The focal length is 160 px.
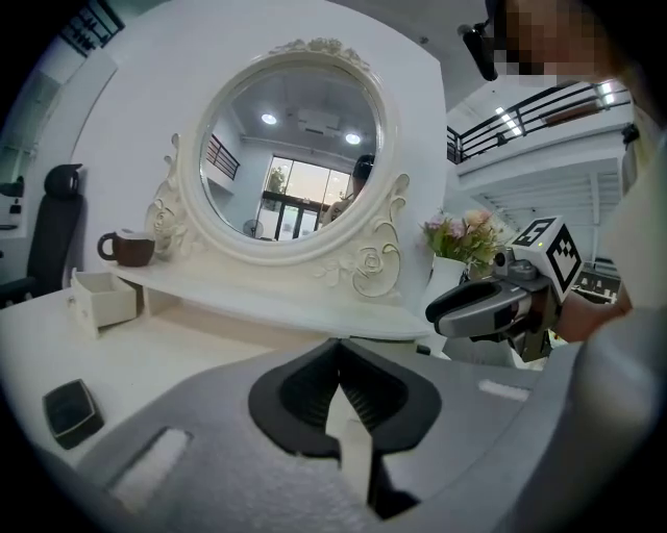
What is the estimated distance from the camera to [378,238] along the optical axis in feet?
1.153

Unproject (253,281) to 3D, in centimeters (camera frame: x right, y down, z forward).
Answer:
(-17.9, 4.3, 31.8)

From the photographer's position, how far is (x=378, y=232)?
0.348 meters

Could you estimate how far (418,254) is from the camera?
41.0 centimetres

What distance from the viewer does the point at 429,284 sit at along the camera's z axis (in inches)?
13.67

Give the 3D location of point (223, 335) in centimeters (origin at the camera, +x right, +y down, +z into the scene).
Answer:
(-21.7, 14.3, 25.0)

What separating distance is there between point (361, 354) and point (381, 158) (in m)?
0.396

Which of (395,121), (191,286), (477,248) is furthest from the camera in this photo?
(395,121)

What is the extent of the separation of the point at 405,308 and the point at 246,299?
372 millimetres

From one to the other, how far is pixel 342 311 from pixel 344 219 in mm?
187

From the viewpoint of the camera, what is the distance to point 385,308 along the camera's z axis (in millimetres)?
352

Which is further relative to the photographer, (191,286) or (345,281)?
(345,281)

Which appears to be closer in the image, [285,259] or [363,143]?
[285,259]

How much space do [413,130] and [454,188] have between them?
2.564 metres

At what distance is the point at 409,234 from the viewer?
0.388 meters

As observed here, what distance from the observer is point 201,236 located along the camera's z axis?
0.283 m

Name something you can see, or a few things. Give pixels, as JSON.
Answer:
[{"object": "small white box", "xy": [105, 297]}, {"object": "oval mirror", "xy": [293, 157]}, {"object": "brown cup", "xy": [130, 249]}]

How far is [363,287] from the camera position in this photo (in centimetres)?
35.6
